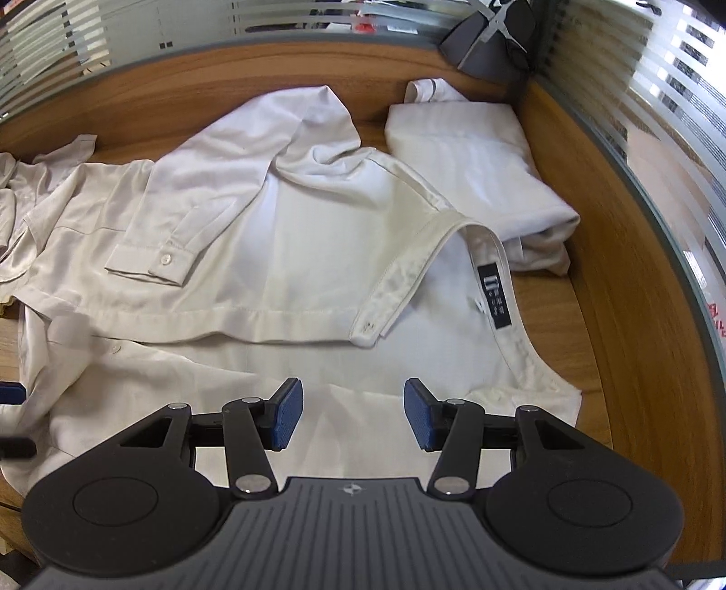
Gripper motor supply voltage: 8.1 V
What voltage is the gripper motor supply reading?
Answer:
8.1 V
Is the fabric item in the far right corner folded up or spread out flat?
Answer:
It is folded up into a bundle.
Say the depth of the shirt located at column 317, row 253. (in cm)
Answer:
28.9 cm
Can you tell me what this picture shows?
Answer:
A gripper with black and blue fingers is held over pale garments, one of them spread out, on a wooden surface with raised wooden edges and striped glass panels around it.
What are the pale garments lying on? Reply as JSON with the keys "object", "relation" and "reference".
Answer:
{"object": "pale garments", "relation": "on", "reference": "wooden surface"}
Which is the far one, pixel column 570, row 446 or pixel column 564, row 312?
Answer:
pixel column 564, row 312
